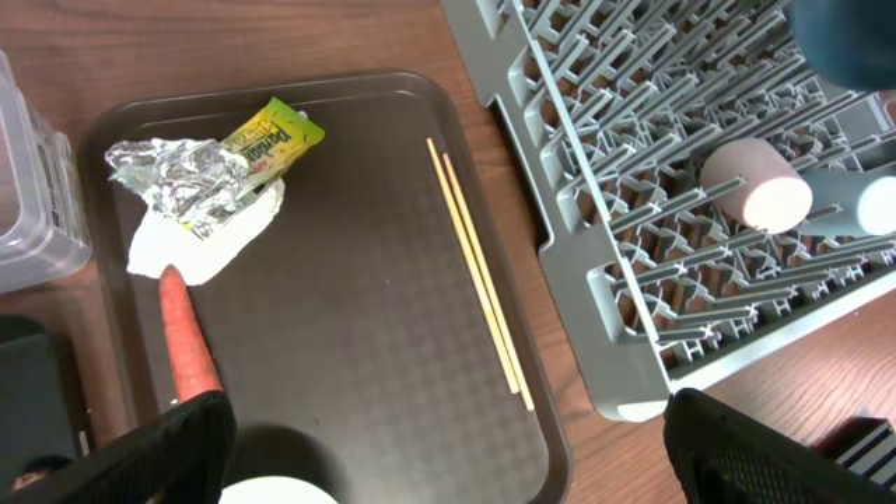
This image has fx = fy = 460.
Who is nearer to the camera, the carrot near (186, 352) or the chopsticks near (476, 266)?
The carrot is in front.

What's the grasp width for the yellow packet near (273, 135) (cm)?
My estimate is 5.9 centimetres.

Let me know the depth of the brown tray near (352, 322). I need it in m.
About 0.368 metres from the camera.

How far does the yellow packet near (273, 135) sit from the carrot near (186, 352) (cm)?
Around 17.5 centimetres.

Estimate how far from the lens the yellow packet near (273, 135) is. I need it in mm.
I'd say 363 millimetres.

